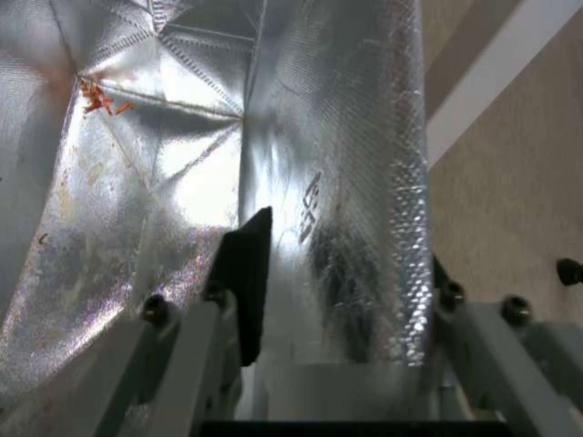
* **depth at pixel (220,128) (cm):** 35.5
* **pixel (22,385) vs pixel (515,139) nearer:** pixel (22,385)
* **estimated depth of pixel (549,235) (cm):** 44.4
